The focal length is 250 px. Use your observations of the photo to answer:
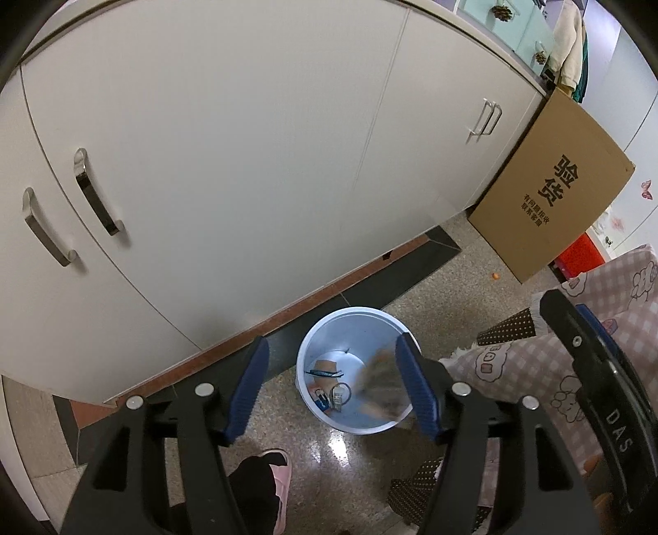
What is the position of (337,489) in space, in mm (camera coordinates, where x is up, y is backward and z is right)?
(-575, -499, 21)

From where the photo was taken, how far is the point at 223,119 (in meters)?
0.187

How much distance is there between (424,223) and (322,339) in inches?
21.54

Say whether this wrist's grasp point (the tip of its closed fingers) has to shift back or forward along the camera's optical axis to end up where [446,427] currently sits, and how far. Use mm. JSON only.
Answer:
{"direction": "back", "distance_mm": 71}

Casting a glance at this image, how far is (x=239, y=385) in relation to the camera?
80 mm

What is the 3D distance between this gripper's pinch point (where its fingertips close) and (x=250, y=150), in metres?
0.215

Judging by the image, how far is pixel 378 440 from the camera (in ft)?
1.925

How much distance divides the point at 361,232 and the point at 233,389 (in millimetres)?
536

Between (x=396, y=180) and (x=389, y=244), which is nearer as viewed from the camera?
(x=396, y=180)

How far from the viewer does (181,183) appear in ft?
0.700

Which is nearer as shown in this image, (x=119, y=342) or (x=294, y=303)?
(x=119, y=342)

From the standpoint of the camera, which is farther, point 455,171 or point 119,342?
point 455,171

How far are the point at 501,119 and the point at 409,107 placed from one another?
1.488ft

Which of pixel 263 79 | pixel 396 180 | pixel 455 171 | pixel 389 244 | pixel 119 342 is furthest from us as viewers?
pixel 389 244

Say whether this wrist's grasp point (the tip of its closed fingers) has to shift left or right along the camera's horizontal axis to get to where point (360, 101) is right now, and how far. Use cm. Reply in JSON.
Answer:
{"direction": "right", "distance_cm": 3.8}

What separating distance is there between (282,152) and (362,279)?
24.42 inches

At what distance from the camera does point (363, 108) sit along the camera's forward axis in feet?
0.887

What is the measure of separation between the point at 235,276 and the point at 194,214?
170 mm

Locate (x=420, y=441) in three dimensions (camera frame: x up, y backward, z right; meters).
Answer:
(-0.487, -0.593, 0.264)

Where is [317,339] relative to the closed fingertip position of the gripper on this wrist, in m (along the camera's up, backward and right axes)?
(-0.101, -0.394, -0.026)

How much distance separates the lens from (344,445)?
571 mm

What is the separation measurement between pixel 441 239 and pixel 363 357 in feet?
2.068

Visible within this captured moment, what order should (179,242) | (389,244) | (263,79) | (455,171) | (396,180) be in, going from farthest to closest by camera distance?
(389,244) → (455,171) → (396,180) → (179,242) → (263,79)

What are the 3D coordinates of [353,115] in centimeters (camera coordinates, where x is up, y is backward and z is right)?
(20.1, -27.4, 3.0)

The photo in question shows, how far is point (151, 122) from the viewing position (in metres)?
0.141

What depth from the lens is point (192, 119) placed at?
0.167 metres

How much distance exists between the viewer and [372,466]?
0.545m
